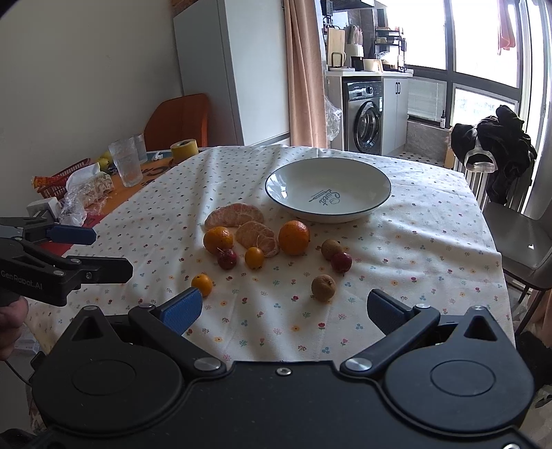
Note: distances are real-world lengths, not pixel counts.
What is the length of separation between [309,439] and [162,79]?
1.667 m

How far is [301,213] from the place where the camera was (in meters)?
0.347

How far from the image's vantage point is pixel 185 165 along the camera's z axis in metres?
0.632

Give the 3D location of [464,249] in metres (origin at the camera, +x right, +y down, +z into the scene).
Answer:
(0.247, 0.030, 0.287)

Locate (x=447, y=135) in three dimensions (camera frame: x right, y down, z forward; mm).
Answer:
(1740, -983, 2203)

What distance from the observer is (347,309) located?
254 mm

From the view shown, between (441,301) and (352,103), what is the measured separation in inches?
69.17

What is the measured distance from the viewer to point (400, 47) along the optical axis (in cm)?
203.5

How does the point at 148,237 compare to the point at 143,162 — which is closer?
the point at 148,237

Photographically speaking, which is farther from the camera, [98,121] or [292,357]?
[98,121]

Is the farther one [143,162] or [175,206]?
[143,162]

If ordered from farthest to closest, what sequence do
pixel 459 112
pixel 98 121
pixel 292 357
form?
pixel 459 112
pixel 98 121
pixel 292 357

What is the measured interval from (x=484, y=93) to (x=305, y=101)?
2.063 m

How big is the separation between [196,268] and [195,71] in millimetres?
1293

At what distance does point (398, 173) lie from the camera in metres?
0.508

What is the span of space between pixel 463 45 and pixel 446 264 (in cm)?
276.7

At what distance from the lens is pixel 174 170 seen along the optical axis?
609 millimetres

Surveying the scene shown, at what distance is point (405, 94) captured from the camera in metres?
2.226

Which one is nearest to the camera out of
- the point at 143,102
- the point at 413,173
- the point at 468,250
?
the point at 468,250

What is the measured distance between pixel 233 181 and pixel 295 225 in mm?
261

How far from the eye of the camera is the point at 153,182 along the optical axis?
562mm

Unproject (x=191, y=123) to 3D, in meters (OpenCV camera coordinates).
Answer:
(-0.473, -0.538, 1.188)

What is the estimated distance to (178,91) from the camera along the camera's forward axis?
133.6cm
